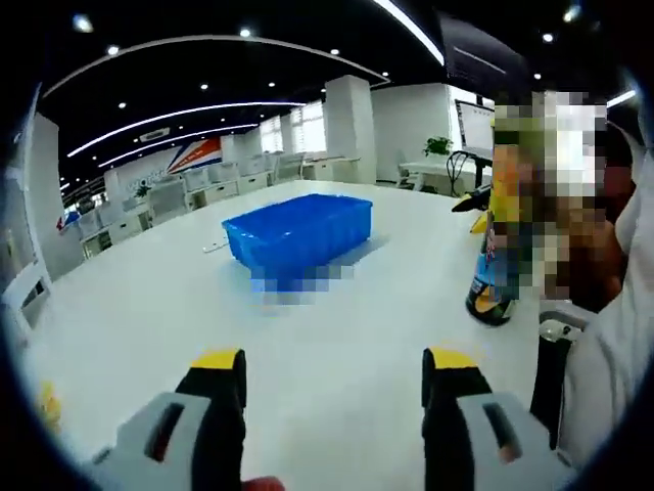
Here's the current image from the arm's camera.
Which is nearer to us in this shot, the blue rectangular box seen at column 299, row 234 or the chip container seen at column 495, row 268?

chip container

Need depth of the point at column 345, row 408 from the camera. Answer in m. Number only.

0.134

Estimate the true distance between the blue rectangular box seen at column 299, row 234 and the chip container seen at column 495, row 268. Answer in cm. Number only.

23.4

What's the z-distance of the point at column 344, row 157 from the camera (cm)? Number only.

403.8

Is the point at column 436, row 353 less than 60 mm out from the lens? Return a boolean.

False

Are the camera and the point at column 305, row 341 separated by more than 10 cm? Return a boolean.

True

